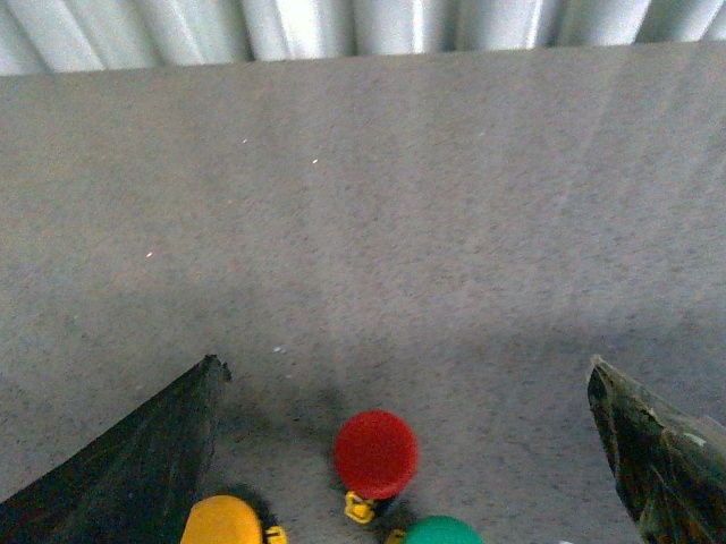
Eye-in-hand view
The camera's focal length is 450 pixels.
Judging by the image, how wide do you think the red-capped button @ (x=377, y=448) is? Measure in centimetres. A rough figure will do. around 4 cm
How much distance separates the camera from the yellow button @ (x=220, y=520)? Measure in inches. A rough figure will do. around 7 in
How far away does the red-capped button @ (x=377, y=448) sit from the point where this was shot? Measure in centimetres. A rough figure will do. around 19 cm
